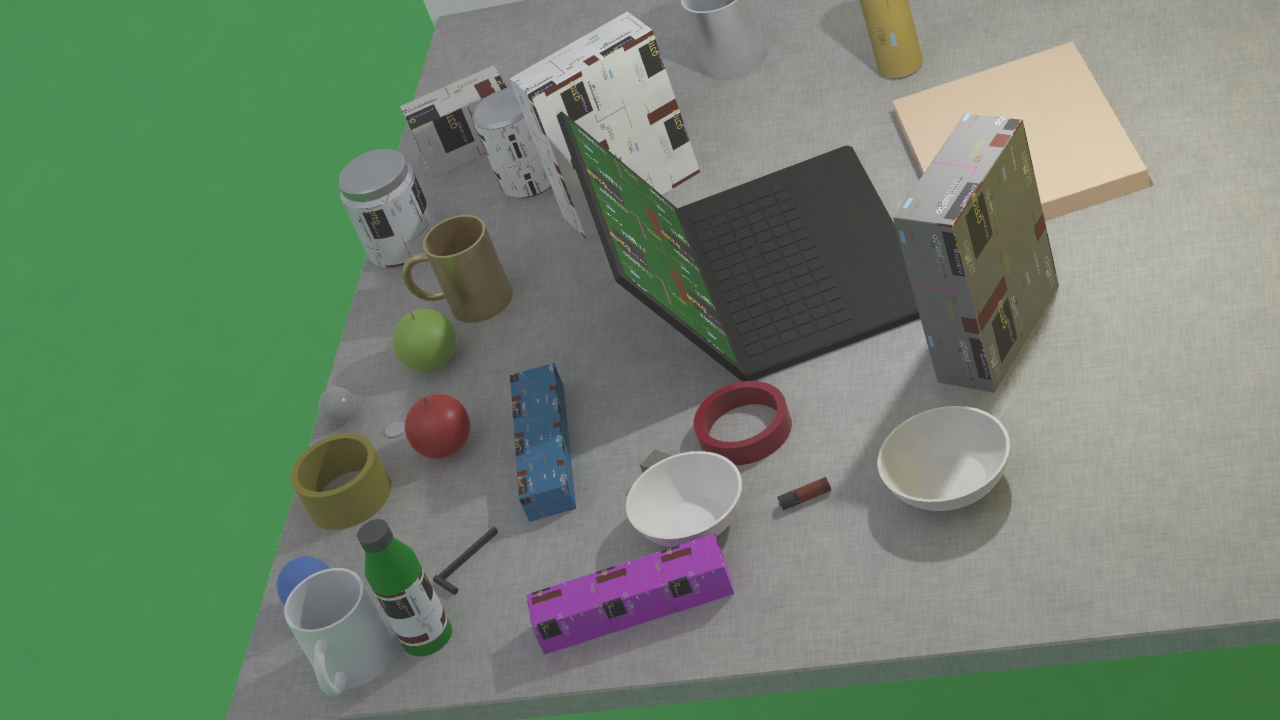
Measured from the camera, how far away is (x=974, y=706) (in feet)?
9.275

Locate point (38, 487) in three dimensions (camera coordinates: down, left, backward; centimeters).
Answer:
(21.0, 99.1, -371.2)

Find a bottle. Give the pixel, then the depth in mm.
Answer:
(403, 590), 2061 mm

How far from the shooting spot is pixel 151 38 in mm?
4751

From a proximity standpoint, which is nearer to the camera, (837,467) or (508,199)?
(837,467)

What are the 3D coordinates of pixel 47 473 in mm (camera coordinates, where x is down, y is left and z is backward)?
(188, 982, -3733)

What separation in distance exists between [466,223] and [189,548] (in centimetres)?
122.0

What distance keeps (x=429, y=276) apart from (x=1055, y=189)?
714 millimetres

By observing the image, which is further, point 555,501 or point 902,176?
point 902,176

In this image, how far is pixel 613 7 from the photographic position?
288.1cm

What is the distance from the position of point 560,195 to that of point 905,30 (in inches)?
17.02

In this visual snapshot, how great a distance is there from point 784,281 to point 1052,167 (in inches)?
11.95

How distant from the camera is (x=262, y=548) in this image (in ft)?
11.281

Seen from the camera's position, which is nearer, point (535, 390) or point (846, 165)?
point (535, 390)

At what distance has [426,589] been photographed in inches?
82.00

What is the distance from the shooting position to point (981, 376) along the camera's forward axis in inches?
84.73

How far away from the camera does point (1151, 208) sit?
90.30 inches

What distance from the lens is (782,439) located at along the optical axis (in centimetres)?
218.8
